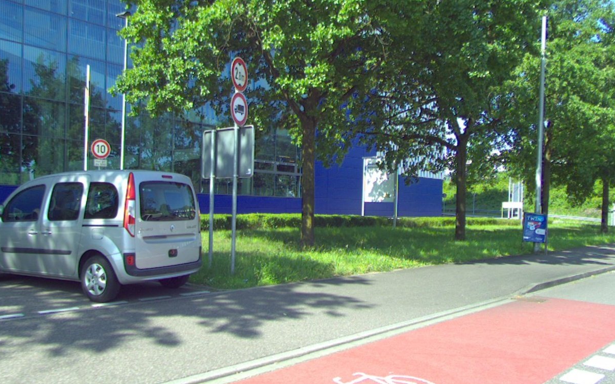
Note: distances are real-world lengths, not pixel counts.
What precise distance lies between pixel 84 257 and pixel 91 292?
0.47 meters

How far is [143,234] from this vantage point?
6.42 metres

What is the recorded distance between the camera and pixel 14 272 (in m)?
7.36

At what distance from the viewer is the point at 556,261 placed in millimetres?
14626

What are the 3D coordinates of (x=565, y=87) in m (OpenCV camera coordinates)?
(8.52, -3.35, 18.56)

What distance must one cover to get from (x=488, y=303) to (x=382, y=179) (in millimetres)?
22145

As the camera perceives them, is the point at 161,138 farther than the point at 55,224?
Yes

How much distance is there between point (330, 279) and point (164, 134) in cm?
4873

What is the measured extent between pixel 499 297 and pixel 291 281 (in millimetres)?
3591

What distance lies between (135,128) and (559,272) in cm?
5381

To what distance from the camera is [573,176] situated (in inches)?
1581

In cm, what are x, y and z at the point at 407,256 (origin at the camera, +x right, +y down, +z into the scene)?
(249, 159, 1340)

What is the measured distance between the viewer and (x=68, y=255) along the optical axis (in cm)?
669

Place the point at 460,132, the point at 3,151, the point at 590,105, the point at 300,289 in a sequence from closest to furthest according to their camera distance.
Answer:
the point at 300,289
the point at 590,105
the point at 460,132
the point at 3,151

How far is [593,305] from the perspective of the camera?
871 cm

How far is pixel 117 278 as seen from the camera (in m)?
6.34

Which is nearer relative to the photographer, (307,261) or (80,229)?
(80,229)

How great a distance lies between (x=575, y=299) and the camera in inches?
362

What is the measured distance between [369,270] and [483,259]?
4461mm

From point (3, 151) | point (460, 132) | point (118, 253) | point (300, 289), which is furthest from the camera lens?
point (3, 151)

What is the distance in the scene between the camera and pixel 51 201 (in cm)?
694

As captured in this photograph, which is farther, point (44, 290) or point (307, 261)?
point (307, 261)

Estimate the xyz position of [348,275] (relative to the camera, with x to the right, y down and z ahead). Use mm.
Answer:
(765, 1579, 10064)
